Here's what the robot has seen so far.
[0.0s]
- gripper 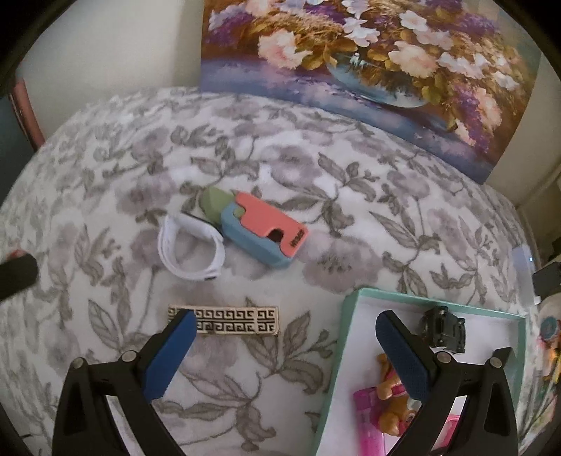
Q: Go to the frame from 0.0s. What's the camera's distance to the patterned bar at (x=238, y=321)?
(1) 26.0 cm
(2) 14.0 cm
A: 2
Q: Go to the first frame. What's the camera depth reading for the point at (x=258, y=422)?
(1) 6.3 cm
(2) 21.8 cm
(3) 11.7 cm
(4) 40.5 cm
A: 3
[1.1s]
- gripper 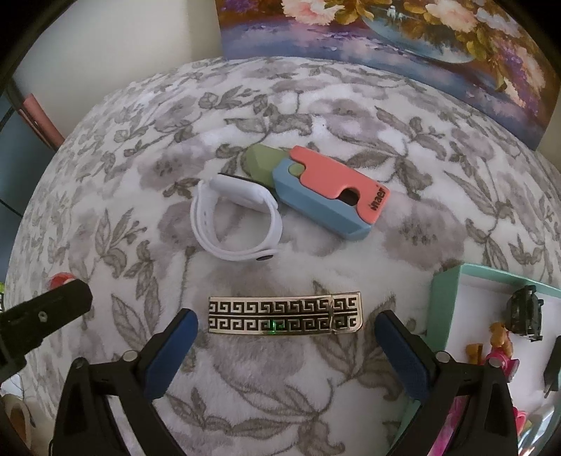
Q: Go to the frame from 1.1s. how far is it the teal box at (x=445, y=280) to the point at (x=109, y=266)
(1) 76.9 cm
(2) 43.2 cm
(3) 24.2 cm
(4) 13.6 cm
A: 3
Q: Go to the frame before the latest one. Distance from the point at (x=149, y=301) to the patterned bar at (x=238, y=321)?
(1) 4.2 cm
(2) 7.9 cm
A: 2
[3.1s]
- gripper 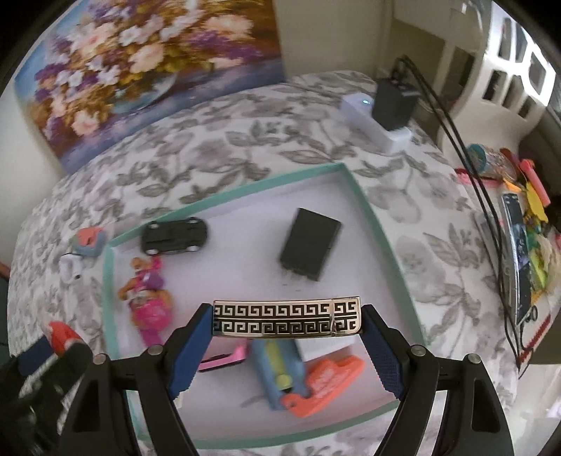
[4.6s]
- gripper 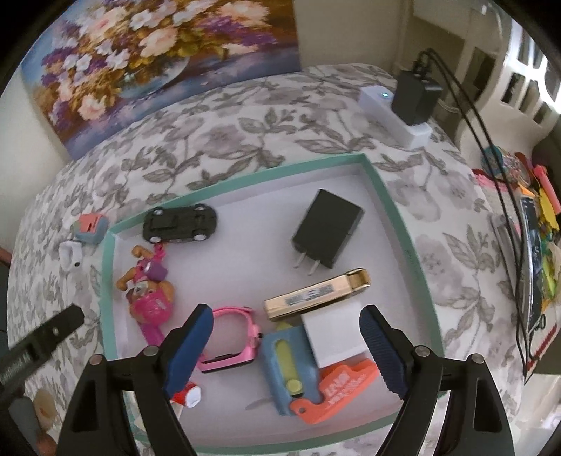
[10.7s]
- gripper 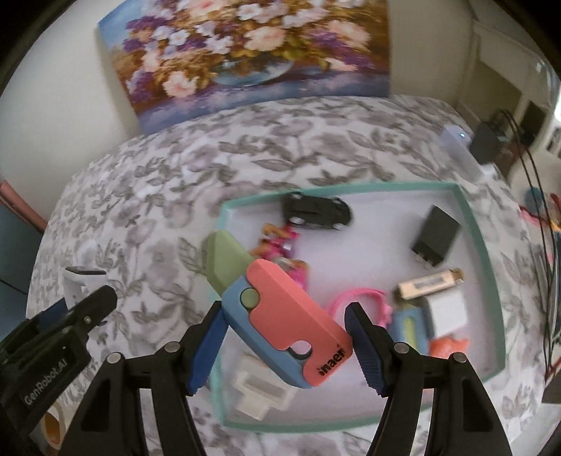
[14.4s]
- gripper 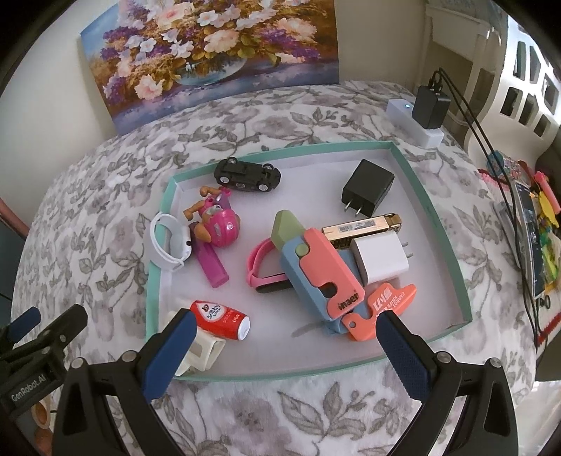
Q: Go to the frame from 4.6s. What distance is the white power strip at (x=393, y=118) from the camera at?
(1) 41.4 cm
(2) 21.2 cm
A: 2
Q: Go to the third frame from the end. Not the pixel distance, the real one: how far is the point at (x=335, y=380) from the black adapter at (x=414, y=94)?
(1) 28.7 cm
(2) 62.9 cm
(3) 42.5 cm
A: 1
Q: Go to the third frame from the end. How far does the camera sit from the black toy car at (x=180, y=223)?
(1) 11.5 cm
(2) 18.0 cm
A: 2
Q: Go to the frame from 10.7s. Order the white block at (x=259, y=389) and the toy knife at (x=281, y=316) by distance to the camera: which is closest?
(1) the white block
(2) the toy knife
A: 2
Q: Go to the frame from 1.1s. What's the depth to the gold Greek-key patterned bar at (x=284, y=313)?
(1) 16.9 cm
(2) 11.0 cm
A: 2
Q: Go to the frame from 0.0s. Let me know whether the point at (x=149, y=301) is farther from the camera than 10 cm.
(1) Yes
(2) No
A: 1
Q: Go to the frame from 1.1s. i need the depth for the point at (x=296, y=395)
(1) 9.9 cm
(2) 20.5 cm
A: 1
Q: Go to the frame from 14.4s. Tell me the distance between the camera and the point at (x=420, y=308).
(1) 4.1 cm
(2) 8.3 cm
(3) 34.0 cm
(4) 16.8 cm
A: 4
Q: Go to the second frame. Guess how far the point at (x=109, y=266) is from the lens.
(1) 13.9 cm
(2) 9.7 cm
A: 1
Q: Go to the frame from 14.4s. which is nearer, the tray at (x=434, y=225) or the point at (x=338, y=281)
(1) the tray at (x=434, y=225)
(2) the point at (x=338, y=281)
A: 2
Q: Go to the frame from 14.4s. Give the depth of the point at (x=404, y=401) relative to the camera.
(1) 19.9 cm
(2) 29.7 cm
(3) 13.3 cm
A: 3
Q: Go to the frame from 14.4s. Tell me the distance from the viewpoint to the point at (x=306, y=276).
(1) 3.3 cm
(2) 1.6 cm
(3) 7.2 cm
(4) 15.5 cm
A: 4
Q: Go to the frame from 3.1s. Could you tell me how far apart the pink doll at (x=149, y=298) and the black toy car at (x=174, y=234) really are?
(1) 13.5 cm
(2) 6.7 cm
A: 2
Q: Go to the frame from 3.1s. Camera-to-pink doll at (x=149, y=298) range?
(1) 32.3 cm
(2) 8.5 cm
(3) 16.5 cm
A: 3
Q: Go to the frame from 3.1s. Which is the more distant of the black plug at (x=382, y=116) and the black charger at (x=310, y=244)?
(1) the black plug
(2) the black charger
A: 1
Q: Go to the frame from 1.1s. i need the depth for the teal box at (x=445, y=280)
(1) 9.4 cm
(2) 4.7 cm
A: 1
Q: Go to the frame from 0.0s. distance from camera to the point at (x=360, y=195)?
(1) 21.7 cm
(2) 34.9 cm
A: 1
